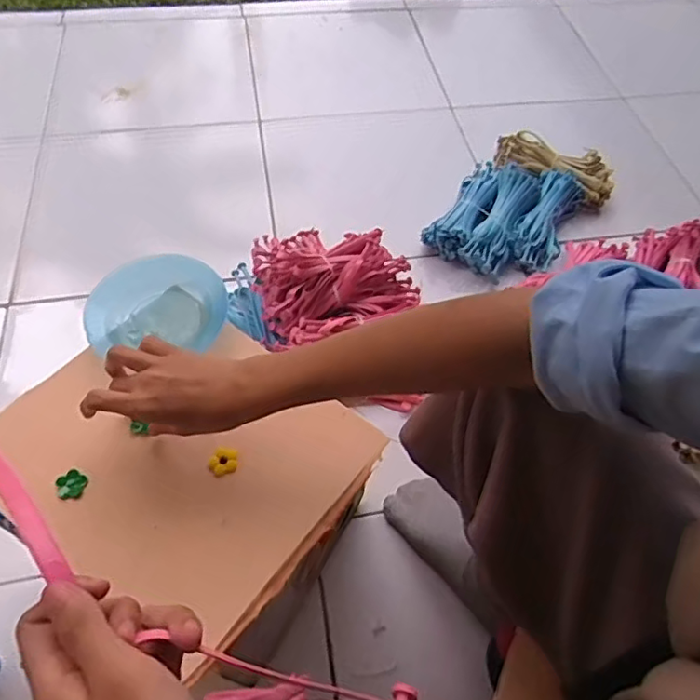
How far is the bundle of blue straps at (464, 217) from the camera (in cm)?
99.0
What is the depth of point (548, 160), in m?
1.04
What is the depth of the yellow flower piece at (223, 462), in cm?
49.7
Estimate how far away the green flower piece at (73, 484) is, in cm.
47.2
